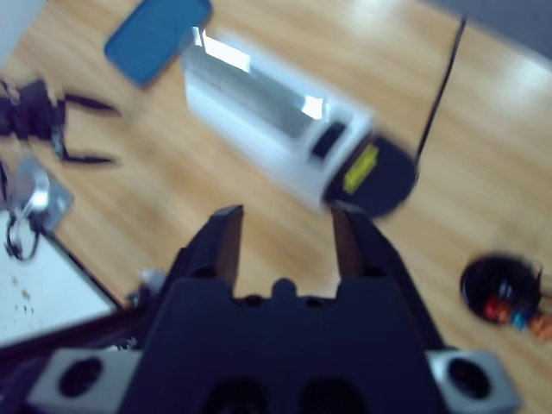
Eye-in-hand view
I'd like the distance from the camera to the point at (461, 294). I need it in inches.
approx. 15.5in
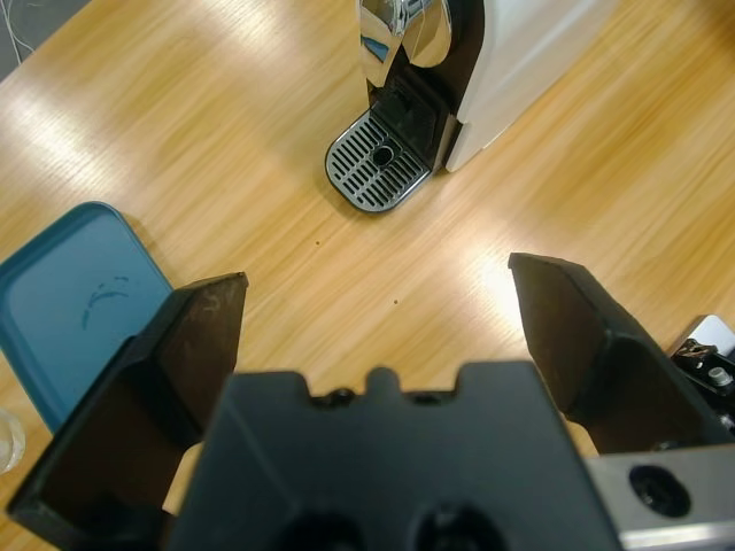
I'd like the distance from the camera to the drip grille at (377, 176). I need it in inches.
approx. 12.4in
